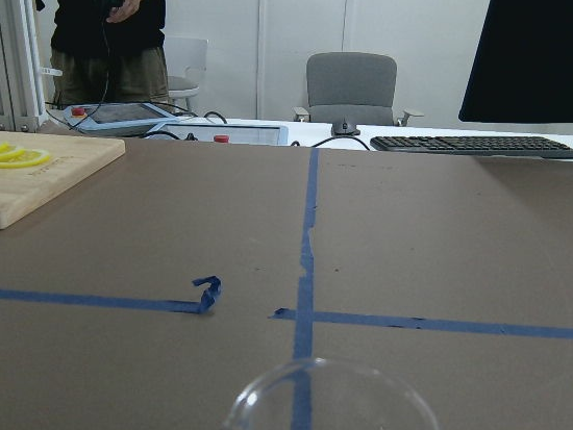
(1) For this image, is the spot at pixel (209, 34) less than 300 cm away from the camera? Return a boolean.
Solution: true
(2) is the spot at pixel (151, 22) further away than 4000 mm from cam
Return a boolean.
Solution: false
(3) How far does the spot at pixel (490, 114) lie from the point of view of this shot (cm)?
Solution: 69.5
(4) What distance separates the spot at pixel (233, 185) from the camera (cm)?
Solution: 49.8
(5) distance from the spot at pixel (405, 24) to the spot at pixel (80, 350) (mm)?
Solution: 2439
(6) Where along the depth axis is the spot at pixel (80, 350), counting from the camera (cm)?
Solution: 24.9
